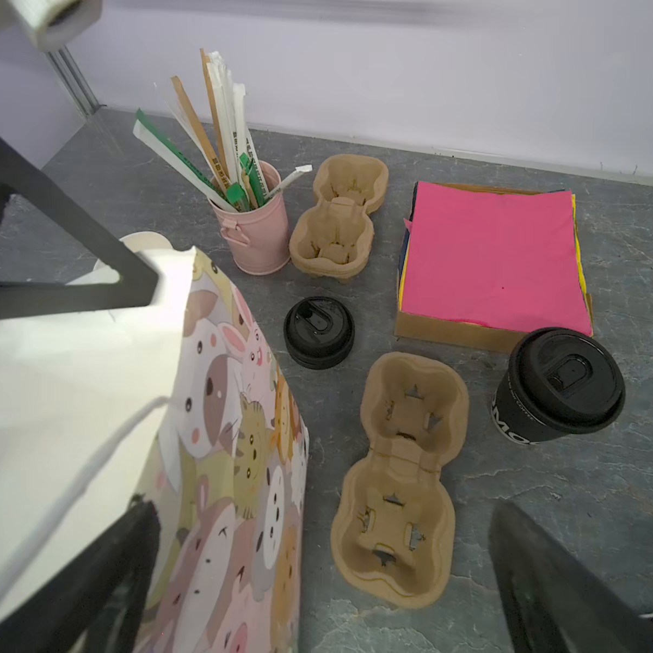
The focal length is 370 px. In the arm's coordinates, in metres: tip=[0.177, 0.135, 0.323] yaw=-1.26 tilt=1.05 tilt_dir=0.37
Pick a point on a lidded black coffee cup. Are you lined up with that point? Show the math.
Lidded black coffee cup: pixel (558, 383)
Where the gripper would land, going straight down: (349, 562)
Offset right in the picture ≈ 0.182 m
Offset up in the picture ≈ 0.119 m
Picture right, in the arm's axes = (cos(yaw), sin(yaw)) = (cos(-1.26), sin(-1.26)) = (0.306, -0.952)
Picture up, in the arm's axes = (-sin(yaw), cos(yaw)) = (0.952, 0.306)
Move = offset right × picture right + offset up × picture up = 0.182 × (0.306, -0.952) + 0.119 × (0.952, 0.306) = (0.169, -0.137) m
Goal = tip + move = (0.177, 0.135) + (0.169, -0.137) = (0.346, -0.002) m
Length of the move = √(0.169² + (-0.137)²) = 0.218 m
Lined up (within 0.02 m)? 0.218 ≥ 0.02, so no
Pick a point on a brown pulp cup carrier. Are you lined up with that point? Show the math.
Brown pulp cup carrier: pixel (404, 469)
Where the gripper would land, going straight down: (349, 562)
Offset right in the picture ≈ 0.056 m
Offset up in the picture ≈ 0.072 m
Picture right, in the arm's axes = (cos(yaw), sin(yaw)) = (cos(-1.26), sin(-1.26)) = (0.306, -0.952)
Picture up, in the arm's axes = (-sin(yaw), cos(yaw)) = (0.952, 0.306)
Move = offset right × picture right + offset up × picture up = 0.056 × (0.306, -0.952) + 0.072 × (0.952, 0.306) = (0.086, -0.031) m
Goal = tip + move = (0.177, 0.135) + (0.086, -0.031) = (0.263, 0.104) m
Length of the move = √(0.086² + (-0.031)²) = 0.091 m
Lined up (within 0.02 m)? 0.091 ≥ 0.02, so no
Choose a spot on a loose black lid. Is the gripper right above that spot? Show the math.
Loose black lid: pixel (319, 331)
Where the gripper would land, going straight down: (349, 562)
Offset right in the picture ≈ -0.029 m
Offset up in the picture ≈ 0.224 m
Picture right, in the arm's axes = (cos(yaw), sin(yaw)) = (cos(-1.26), sin(-1.26)) = (0.306, -0.952)
Picture up, in the arm's axes = (-sin(yaw), cos(yaw)) = (0.952, 0.306)
Move = offset right × picture right + offset up × picture up = -0.029 × (0.306, -0.952) + 0.224 × (0.952, 0.306) = (0.204, 0.096) m
Goal = tip + move = (0.177, 0.135) + (0.204, 0.096) = (0.381, 0.231) m
Length of the move = √(0.204² + 0.096²) = 0.225 m
Lined up (within 0.02 m)? 0.225 ≥ 0.02, so no
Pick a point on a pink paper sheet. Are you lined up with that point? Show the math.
Pink paper sheet: pixel (496, 260)
Where the gripper would land, going straight down: (349, 562)
Offset right in the picture ≈ 0.193 m
Offset up in the picture ≈ 0.301 m
Picture right, in the arm's axes = (cos(yaw), sin(yaw)) = (cos(-1.26), sin(-1.26)) = (0.306, -0.952)
Picture up, in the arm's axes = (-sin(yaw), cos(yaw)) = (0.952, 0.306)
Move = offset right × picture right + offset up × picture up = 0.193 × (0.306, -0.952) + 0.301 × (0.952, 0.306) = (0.346, -0.092) m
Goal = tip + move = (0.177, 0.135) + (0.346, -0.092) = (0.523, 0.043) m
Length of the move = √(0.346² + (-0.092)²) = 0.358 m
Lined up (within 0.02 m)? 0.358 ≥ 0.02, so no
